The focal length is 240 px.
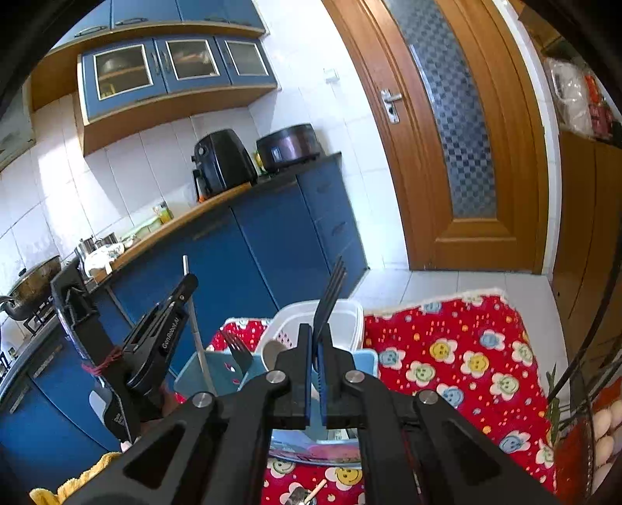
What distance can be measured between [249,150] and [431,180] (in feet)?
3.620

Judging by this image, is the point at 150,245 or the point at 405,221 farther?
the point at 405,221

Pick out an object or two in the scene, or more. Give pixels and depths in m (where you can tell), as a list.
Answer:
- red flower-patterned cloth [447,349]: 0.271 m
- white plastic slatted basket [295,319]
- pale blue plastic holder [194,369]: 0.220 m
- dark four-tined metal fork [330,291]

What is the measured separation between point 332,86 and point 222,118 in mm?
685

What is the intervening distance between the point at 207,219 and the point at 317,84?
100.8 cm

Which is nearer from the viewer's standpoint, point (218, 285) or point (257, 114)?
point (218, 285)

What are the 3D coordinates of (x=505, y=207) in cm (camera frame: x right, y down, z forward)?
(96.7, -31.2, 86.9)

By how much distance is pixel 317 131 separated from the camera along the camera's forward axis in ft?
3.981

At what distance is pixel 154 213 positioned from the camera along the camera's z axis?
91.6 centimetres

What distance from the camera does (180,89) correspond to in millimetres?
674

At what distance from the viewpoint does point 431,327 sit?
0.310 metres

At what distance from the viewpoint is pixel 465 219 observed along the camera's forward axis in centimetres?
103.9

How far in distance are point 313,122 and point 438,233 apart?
94.1cm

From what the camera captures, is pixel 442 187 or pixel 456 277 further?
pixel 456 277

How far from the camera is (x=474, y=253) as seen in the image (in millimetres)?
1085

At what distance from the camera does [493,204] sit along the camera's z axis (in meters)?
0.906

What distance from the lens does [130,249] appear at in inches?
18.95

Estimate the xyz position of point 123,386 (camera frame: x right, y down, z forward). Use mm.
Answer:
(-128, 79, 109)
